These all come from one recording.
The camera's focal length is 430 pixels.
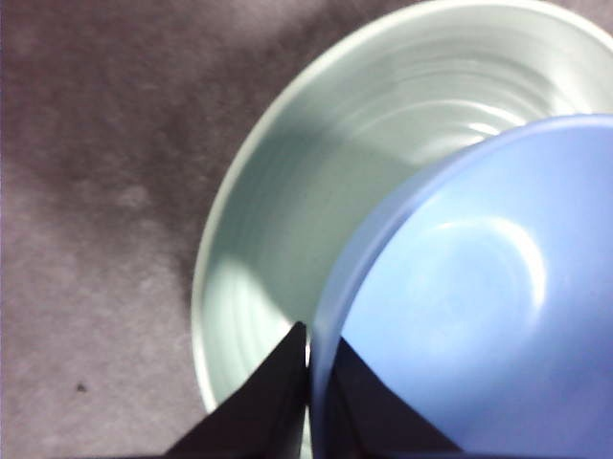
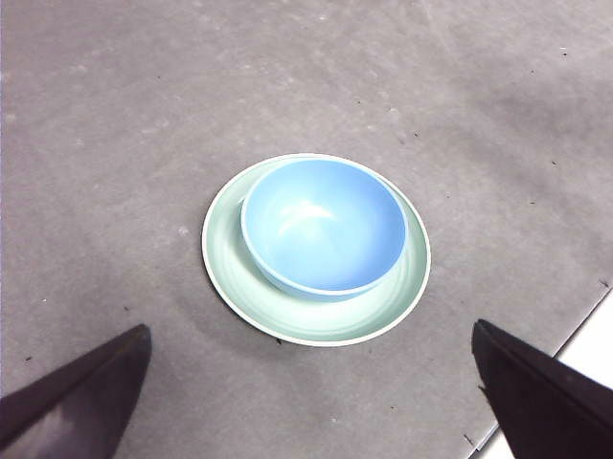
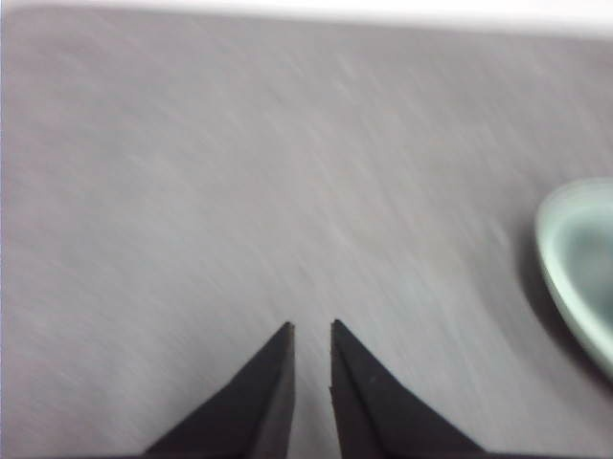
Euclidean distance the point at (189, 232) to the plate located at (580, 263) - 11in.
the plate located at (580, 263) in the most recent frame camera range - 12in.
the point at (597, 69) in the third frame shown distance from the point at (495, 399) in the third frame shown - 23in.
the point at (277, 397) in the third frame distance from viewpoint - 4in.
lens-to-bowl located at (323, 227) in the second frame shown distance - 16in.
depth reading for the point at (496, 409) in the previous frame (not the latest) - 4in.
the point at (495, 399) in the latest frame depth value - 9in.
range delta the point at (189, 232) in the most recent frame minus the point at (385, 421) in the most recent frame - 8in.
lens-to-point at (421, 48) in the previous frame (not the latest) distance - 25in.
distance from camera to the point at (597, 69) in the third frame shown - 24in.
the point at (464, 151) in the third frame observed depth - 16in.
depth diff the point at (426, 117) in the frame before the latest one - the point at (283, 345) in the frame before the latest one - 7in.
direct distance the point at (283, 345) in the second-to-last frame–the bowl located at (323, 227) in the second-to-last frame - 5in.
